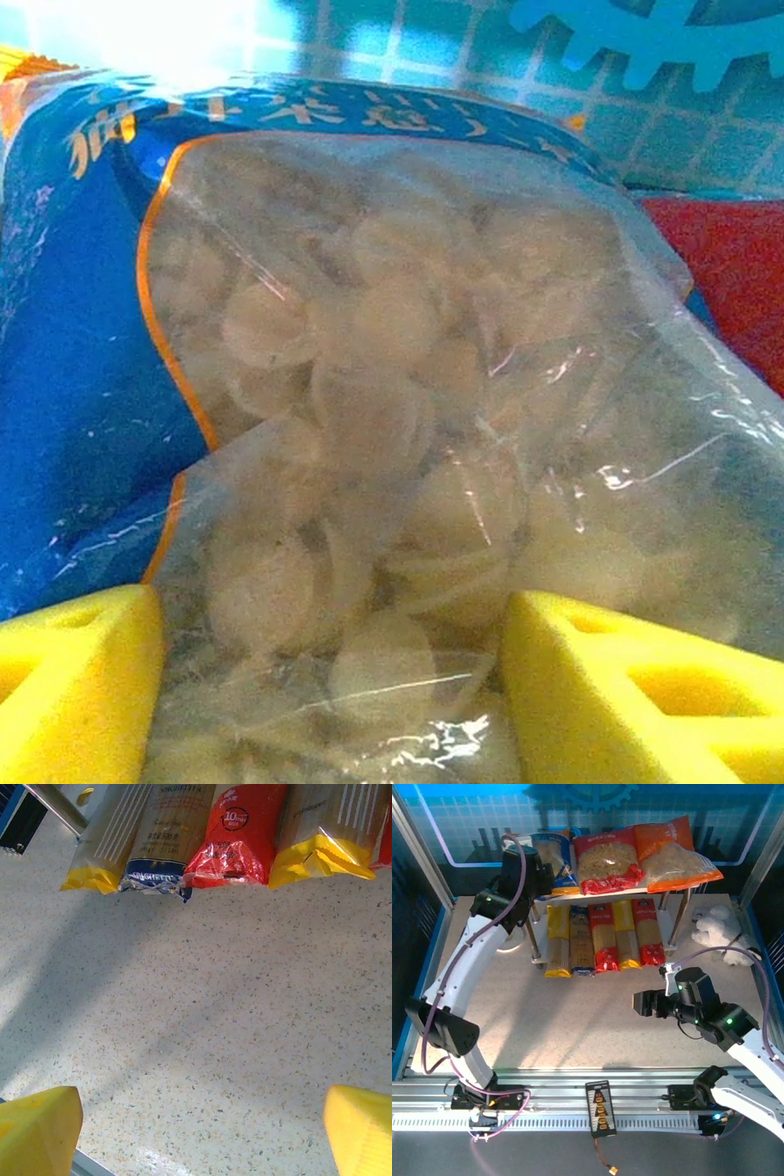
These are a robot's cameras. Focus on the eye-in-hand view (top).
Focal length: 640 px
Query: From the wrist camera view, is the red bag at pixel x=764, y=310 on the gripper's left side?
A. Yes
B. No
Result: B.
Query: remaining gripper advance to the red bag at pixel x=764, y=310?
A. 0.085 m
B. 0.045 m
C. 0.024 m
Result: A.
